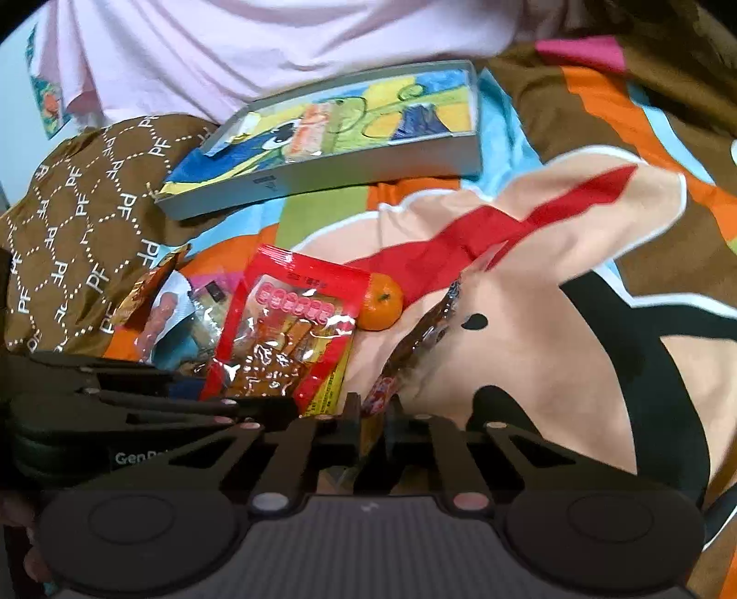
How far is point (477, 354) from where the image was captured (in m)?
0.153

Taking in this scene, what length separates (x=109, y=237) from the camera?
0.318 meters

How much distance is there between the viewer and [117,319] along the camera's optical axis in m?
0.264

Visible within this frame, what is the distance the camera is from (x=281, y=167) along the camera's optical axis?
25.7 cm

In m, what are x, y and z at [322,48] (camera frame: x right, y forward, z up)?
(-0.070, 0.368, 0.385)

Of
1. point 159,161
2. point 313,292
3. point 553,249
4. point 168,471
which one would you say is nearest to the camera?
point 168,471

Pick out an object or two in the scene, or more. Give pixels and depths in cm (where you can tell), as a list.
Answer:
- brown cushion (69, 221)
- soft cartoon-print blanket (529, 286): 15.9 cm

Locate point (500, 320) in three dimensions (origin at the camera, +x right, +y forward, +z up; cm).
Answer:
(6.5, 16.5, 0.0)

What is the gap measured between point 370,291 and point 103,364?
16.2 centimetres

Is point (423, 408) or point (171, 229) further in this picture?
point (171, 229)

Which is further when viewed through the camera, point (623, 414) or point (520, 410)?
point (520, 410)

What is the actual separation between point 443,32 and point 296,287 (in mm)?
425

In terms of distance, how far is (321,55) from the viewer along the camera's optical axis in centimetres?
37.3

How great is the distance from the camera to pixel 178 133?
0.369m

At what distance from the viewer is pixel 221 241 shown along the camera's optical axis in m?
0.295

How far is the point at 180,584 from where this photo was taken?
0.031m

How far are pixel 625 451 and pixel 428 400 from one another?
8.4 cm
